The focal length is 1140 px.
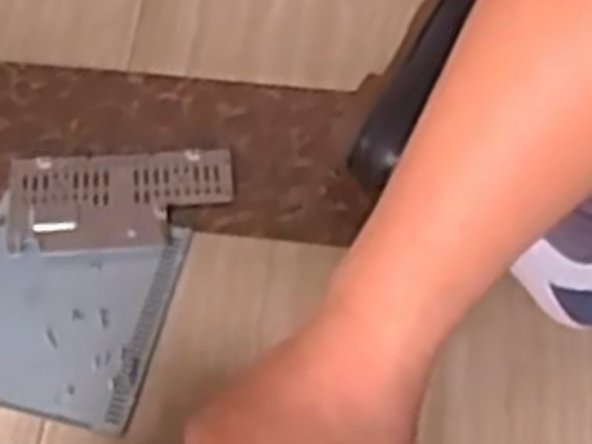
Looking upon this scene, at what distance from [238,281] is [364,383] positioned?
1.512ft

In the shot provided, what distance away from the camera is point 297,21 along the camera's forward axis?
1.014m

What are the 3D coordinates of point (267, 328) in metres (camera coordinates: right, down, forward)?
(-0.022, 0.080, 0.851)

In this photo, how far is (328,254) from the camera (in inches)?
34.91

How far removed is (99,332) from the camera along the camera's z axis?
33.09 inches

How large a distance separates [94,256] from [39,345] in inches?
3.20

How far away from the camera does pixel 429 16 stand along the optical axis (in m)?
0.881

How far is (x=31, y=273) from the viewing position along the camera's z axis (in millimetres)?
859

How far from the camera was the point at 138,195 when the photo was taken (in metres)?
0.899

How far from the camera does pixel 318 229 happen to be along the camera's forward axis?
900 mm

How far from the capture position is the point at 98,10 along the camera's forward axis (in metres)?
1.008

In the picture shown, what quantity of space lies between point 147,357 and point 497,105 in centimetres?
49.0

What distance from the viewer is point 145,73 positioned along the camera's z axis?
97.4cm

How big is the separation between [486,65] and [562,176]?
0.046 meters

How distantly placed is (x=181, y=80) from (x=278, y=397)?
23.34 inches

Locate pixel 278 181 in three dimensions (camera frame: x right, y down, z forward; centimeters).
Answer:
(-1.4, -3.2, 91.6)

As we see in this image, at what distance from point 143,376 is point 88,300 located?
0.077m

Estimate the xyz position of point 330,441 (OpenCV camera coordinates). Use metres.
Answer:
(0.012, 0.079, 0.411)
